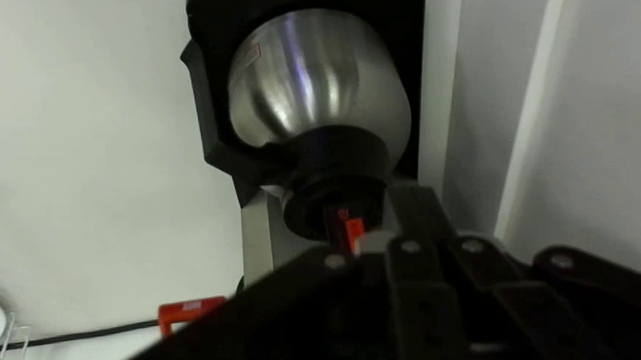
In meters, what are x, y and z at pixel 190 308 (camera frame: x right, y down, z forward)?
(-0.053, 0.052, 0.220)

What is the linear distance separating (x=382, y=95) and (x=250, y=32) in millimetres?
140

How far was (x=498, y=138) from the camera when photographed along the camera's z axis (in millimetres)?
510

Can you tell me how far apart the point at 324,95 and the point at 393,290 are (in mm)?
364

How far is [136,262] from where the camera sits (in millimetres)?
765

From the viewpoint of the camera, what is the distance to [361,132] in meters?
0.452

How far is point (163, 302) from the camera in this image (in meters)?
0.846

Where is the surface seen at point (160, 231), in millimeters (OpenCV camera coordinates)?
(-213, 68, 721)

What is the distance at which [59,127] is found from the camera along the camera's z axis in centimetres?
57.5

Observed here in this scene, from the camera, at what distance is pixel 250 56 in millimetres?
483

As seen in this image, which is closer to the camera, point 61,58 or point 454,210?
point 61,58

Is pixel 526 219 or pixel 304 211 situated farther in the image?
pixel 526 219

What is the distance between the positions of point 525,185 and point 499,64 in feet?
0.368

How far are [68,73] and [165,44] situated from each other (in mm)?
102

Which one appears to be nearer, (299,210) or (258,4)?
(299,210)

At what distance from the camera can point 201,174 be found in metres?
0.655

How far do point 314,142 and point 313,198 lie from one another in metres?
0.046

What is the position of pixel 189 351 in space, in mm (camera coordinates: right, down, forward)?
(-22, 29, 93)

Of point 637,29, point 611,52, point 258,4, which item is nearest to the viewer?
point 637,29

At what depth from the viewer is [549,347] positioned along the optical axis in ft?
0.292

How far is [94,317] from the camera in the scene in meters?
0.853

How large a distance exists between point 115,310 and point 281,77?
22.04 inches

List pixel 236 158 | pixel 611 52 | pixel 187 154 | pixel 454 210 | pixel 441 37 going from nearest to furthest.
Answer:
pixel 611 52 → pixel 236 158 → pixel 441 37 → pixel 187 154 → pixel 454 210
